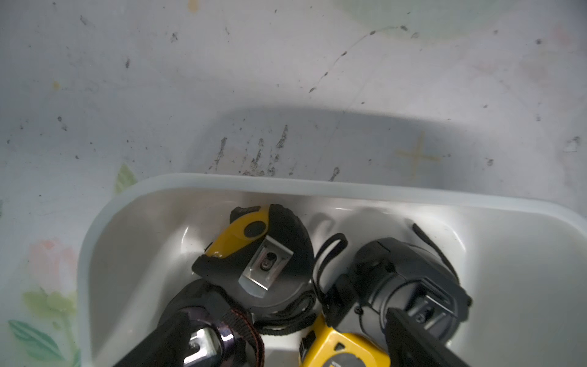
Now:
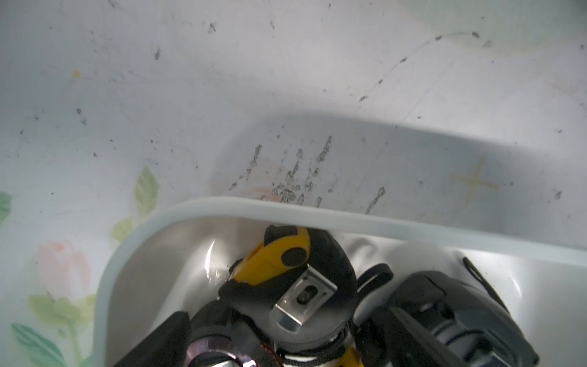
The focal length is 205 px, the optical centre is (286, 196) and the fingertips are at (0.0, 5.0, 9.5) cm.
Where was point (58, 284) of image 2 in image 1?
[50, 279]
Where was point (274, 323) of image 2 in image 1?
[242, 290]
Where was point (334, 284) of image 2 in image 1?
[290, 249]
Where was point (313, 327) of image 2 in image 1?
[277, 291]
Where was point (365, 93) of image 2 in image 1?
[314, 85]
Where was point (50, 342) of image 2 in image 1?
[45, 335]
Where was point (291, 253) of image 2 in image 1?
[252, 226]
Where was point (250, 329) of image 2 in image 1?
[222, 298]
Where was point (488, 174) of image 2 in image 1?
[428, 149]
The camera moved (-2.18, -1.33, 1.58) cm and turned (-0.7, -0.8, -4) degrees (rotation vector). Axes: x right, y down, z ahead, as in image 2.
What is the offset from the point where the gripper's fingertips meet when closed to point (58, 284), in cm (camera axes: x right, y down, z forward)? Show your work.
Match in image 1: (50, 279)
Lens distortion: small
Without the rotation = (50, 279) rotated by (0.7, 0.8, 4) degrees = (53, 259)
Shift in y = 259 - 284 = -25 px
Pixels from centre = 259 - 196 = 63 px
Depth = (focal length * move down - pixels from centre * move ahead) / shift = (205 * (-1.33) - 63 * 1.58) / (-25) = (-272.65 - 99.54) / (-25) = -372.19 / (-25) = 14.9 cm
Right of the camera ~ -16.6 cm
Down from the camera ~ 5.9 cm
Offset = (right, down, depth) - fingertips = (-16.6, 5.9, 14.9) - (0.0, 5.0, 9.5) = (-16.6, 0.9, 5.4) cm
Between the fingers? no
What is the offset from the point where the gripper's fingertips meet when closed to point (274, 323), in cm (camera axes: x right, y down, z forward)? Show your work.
Match in image 1: (242, 290)
Lens distortion: small
Without the rotation = (242, 290) rotated by (0.7, 0.8, 4) degrees = (239, 284)
Shift in y = 284 - 323 = -39 px
Pixels from centre = 284 - 196 = 88 px
Depth = (focal length * move down - pixels from centre * move ahead) / shift = (205 * (-1.33) - 88 * 1.58) / (-39) = (-272.65 - 139.04) / (-39) = -411.69 / (-39) = 10.6 cm
Right of the camera ~ -0.6 cm
Down from the camera ~ 6.1 cm
Offset = (right, down, depth) - fingertips = (-0.6, 6.1, 10.6) - (0.0, 5.0, 9.5) = (-0.6, 1.1, 1.1) cm
Between the fingers? maybe
